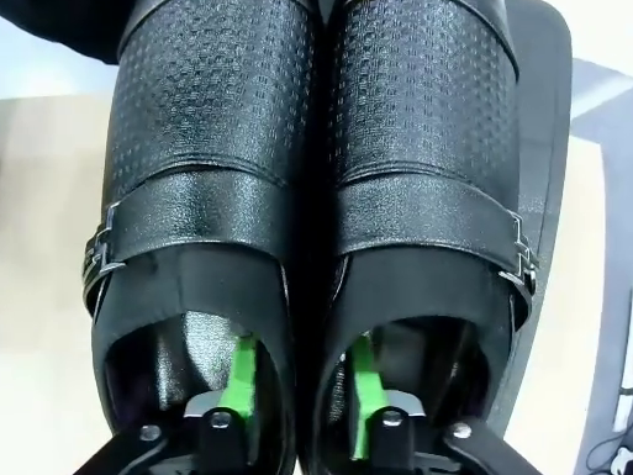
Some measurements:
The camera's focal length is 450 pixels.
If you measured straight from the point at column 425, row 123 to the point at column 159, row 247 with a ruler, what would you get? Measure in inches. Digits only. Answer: 3.2
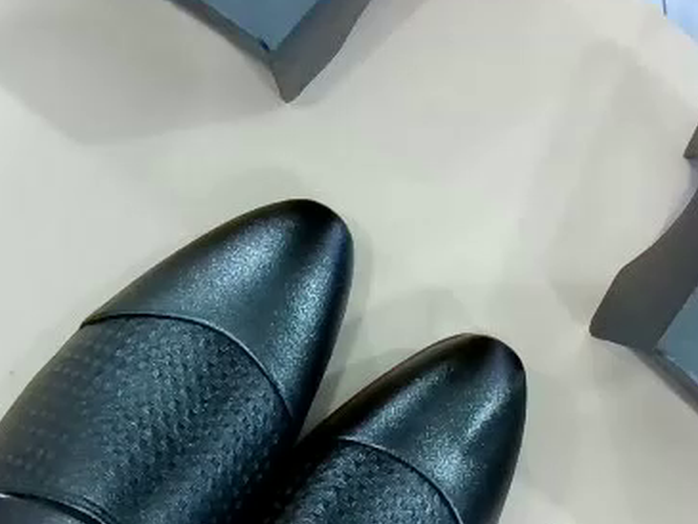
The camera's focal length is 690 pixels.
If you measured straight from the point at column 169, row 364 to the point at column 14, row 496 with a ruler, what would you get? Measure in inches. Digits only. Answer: 2.4
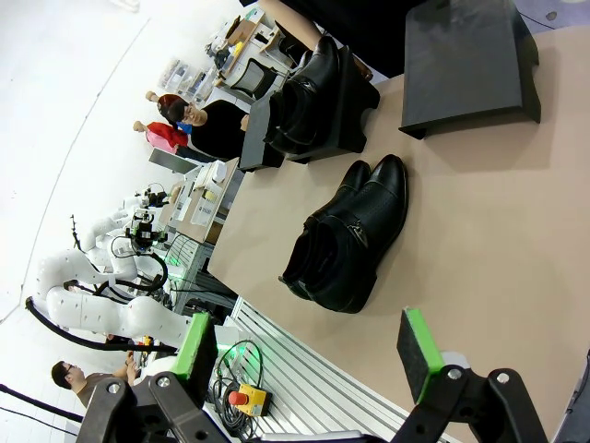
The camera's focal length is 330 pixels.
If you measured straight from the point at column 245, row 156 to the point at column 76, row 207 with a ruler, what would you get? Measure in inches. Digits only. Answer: 181.1
